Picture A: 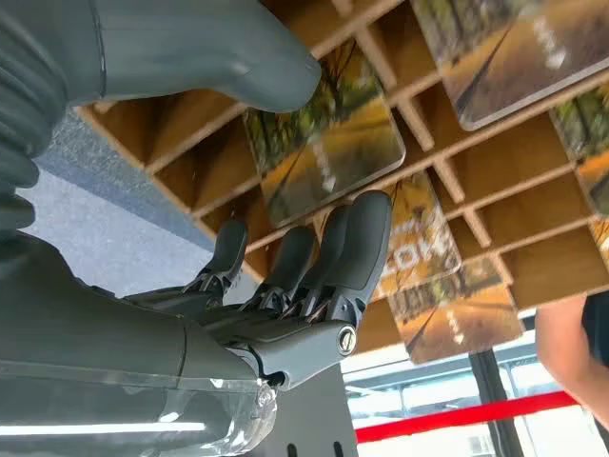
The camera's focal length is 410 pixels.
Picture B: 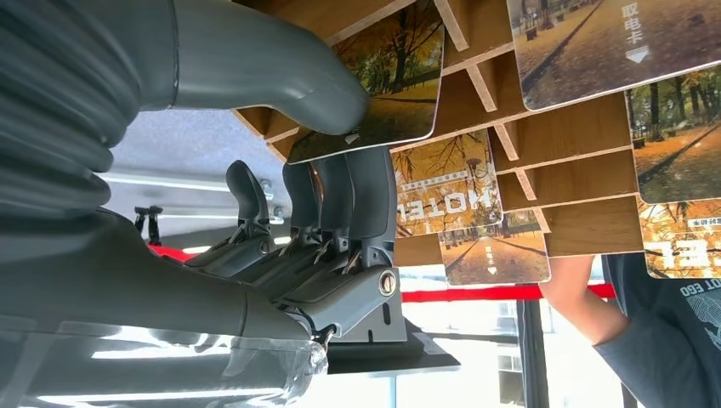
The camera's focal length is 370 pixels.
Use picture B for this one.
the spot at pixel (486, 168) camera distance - 0.124 m
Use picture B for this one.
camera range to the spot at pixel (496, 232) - 0.160 m
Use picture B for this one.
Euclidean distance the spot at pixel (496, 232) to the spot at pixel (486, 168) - 0.047 m
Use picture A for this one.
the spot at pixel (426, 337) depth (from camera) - 0.167 m
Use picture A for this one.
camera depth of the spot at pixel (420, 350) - 0.169 m
